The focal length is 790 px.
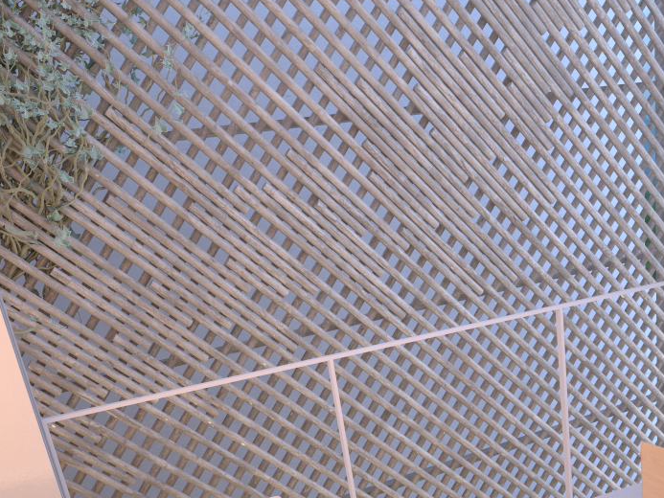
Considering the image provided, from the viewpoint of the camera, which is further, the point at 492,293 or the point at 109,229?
the point at 492,293

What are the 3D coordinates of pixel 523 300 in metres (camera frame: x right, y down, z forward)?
(0.90, 0.22, 3.82)

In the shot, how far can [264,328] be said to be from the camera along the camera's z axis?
10.6 feet

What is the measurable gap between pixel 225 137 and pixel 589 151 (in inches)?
71.5

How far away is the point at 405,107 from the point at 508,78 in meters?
0.51

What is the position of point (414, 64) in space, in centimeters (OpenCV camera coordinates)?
(33, -68, 357)

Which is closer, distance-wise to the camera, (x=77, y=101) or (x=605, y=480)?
(x=77, y=101)

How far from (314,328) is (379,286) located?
0.35 m

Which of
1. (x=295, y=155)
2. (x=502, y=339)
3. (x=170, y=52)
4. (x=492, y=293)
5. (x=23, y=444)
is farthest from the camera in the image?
(x=502, y=339)

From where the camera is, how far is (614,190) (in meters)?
4.06

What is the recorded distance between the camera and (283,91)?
11.1ft

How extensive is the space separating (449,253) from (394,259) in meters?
1.24

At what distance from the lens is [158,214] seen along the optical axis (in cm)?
315

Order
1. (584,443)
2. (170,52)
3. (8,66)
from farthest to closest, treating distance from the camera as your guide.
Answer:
(584,443)
(170,52)
(8,66)

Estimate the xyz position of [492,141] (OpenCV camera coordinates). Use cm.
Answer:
(70, -43, 374)

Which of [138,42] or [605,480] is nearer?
[138,42]

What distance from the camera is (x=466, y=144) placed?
3681 millimetres

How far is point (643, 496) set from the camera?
1.04m

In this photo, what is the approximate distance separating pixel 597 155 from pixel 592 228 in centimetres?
139

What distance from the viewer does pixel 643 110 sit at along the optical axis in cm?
422

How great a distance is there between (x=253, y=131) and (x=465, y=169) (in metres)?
0.96

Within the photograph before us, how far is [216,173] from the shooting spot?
453 cm

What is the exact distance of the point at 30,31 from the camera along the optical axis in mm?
2943
